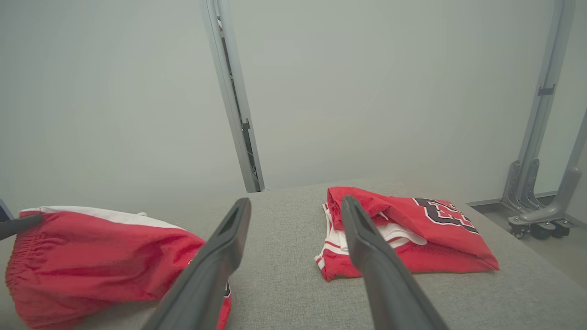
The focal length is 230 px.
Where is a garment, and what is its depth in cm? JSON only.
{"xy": [101, 258], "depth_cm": 22.5}
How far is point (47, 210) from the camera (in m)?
0.246
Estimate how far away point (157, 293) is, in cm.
23.9
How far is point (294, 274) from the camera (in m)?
0.275
